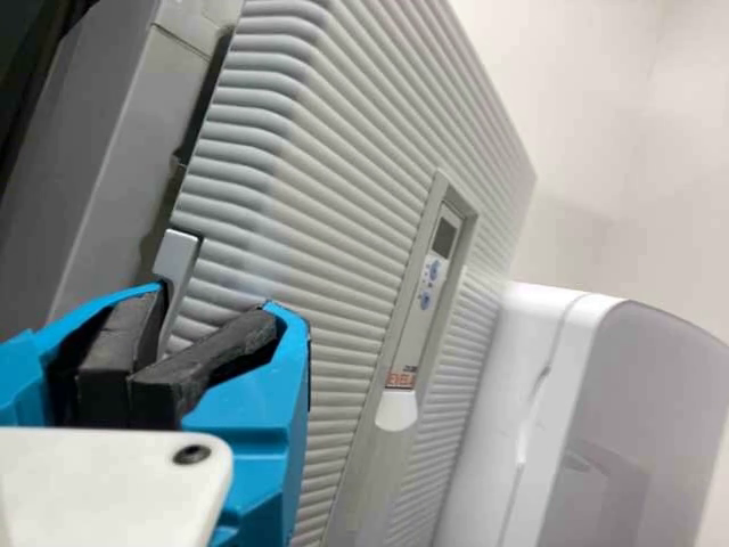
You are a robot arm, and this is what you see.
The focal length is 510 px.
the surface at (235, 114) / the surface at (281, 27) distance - 3 cm
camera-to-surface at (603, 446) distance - 36 cm
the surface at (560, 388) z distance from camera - 36 cm
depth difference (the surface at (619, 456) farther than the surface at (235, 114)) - 20 cm
